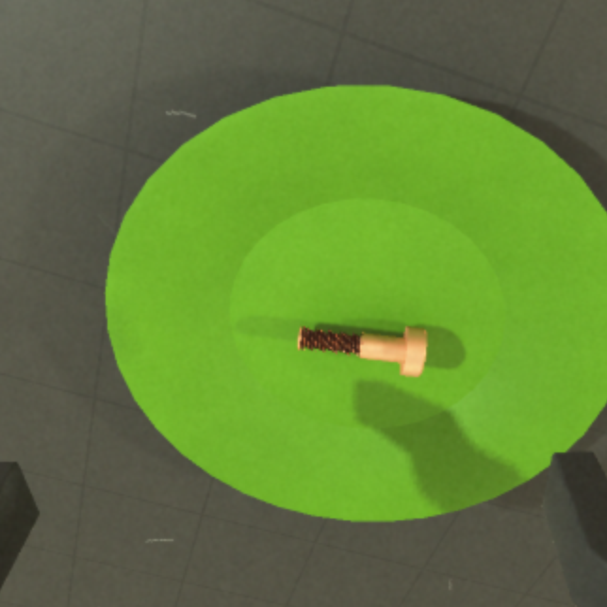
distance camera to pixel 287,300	203 mm
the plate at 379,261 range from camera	192 mm
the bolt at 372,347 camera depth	195 mm
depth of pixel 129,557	288 mm
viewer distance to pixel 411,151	165 mm
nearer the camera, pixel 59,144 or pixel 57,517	Pixel 59,144
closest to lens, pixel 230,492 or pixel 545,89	Pixel 545,89
